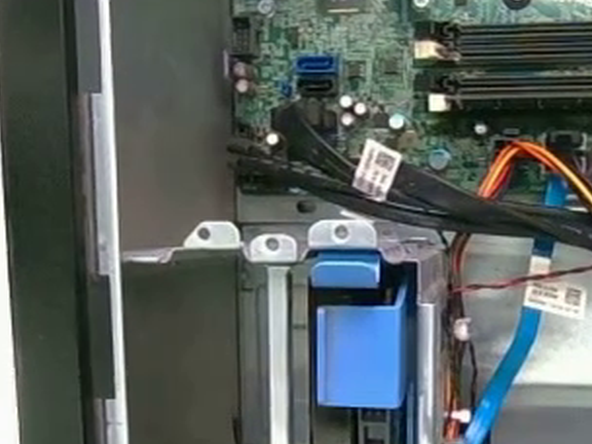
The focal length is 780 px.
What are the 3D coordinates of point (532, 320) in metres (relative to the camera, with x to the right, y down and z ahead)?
(0.087, 0.036, 0.275)

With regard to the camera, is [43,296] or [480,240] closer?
[43,296]

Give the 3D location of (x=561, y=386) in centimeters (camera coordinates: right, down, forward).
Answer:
(12.0, 7.4, 33.3)

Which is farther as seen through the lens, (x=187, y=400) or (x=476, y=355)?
(x=476, y=355)

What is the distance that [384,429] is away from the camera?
0.657ft

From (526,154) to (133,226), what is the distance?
14.6 cm

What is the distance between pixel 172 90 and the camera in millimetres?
268

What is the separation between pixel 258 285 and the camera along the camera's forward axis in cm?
36.6

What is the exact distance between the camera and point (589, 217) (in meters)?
0.273

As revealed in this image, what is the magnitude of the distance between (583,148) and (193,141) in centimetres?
15.2

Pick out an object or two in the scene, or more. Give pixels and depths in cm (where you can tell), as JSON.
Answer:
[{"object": "disk", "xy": [353, 433], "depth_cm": 20.1}, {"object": "drive cage", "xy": [269, 433]}]

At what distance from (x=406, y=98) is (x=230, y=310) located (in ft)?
0.392

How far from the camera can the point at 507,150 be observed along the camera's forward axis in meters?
0.291

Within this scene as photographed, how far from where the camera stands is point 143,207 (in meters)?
0.248

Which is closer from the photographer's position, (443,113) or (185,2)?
(185,2)

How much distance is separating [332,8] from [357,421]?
0.198 meters

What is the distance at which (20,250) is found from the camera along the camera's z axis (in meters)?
0.200

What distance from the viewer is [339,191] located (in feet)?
0.922
